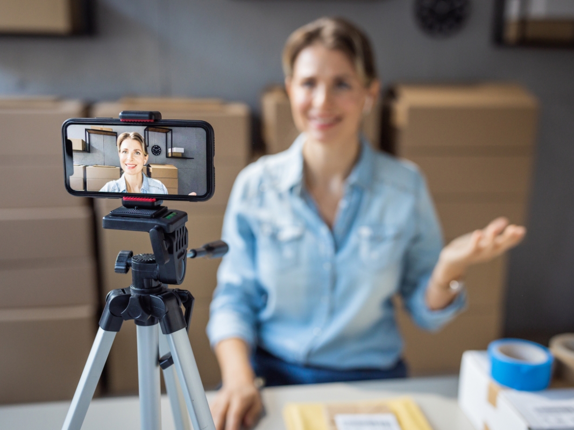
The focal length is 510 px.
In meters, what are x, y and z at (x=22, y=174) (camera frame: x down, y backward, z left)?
(-0.05, -0.60, 0.32)

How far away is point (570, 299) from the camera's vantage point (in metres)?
2.15

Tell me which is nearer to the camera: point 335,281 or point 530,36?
point 335,281

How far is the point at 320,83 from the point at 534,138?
1.05 m

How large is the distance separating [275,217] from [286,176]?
0.10 metres

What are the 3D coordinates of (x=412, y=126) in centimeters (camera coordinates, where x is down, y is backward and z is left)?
(-29, -163, -40)

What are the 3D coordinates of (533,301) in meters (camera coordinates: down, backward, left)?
(0.37, -2.16, -1.05)

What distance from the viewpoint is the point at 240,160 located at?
0.86 meters

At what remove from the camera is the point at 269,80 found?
187cm

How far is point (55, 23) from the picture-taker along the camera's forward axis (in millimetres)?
1561

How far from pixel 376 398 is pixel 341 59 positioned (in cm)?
64

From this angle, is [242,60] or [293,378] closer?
[293,378]

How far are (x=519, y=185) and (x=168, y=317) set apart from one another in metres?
1.57

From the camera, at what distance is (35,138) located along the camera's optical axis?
0.62m

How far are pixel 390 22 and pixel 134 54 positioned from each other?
0.93 metres

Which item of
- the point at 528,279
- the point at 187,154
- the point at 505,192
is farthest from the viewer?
the point at 528,279

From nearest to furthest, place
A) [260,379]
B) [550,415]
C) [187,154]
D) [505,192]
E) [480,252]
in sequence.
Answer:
[187,154] → [550,415] → [480,252] → [260,379] → [505,192]

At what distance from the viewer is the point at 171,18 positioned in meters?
1.80

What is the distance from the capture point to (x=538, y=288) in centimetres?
215

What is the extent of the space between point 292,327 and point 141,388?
1.91 ft

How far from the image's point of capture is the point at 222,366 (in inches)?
31.9

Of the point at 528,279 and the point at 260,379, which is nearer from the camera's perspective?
the point at 260,379

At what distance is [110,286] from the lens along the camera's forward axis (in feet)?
1.61
